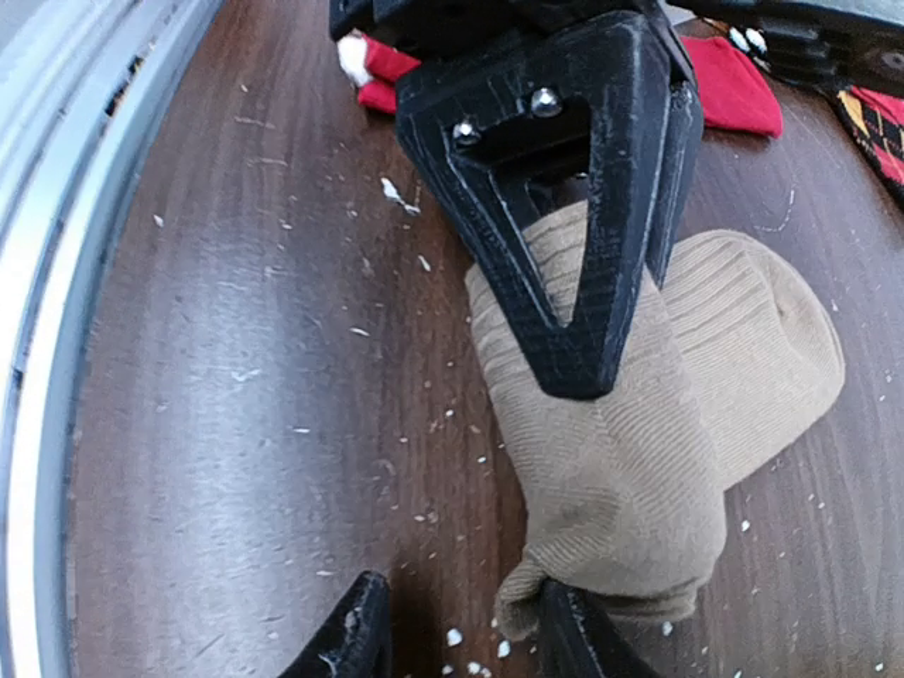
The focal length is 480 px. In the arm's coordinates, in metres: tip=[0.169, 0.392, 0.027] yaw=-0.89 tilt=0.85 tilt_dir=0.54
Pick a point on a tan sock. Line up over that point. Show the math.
Tan sock: pixel (664, 410)
Spot straight below the gripper: (454, 587)
Offset right in the image ≈ 0.040 m
Offset up in the image ≈ 0.036 m
Image right, in the arm's axes = (cos(yaw), sin(yaw)) = (cos(-0.89), sin(-0.89)) = (0.629, -0.777)
Image up, in the arm's axes = (-sin(yaw), cos(yaw)) = (0.777, 0.629)
Move = offset right × image right + offset up × image up = 0.040 × (0.629, -0.777) + 0.036 × (0.777, 0.629) = (0.053, -0.008) m
Target = tip + move = (0.169, 0.392) + (0.053, -0.008) = (0.222, 0.384) m
Distance to move = √(0.053² + (-0.008)²) = 0.054 m
Already lined up (within 0.02 m)? 0.054 ≥ 0.02, so no
